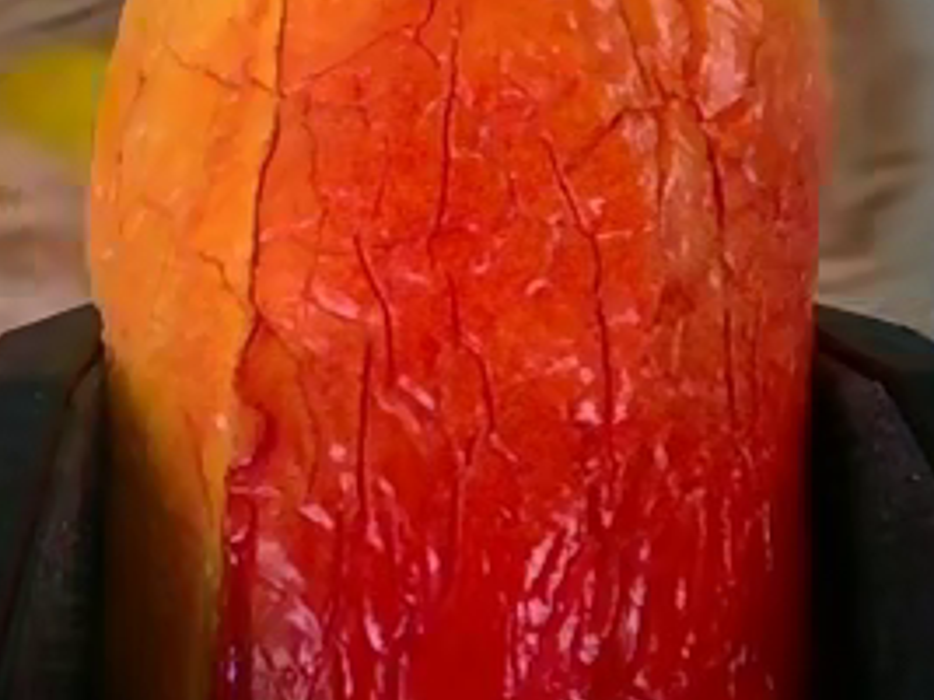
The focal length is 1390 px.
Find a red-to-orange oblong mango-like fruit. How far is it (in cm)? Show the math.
Location: (467, 120)
Edges: (109, 368), (805, 371)
Span in pixels = sqrt((805 - 109)^2 + (371 - 368)^2) = 696 px
True span ≈ 4.0 cm
Depth = focal length * true span / span in pixels = 1390 * 4.0 / 696 = 8.0 cm
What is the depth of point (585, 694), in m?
0.07
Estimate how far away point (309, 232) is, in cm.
7.4
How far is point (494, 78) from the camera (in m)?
0.08
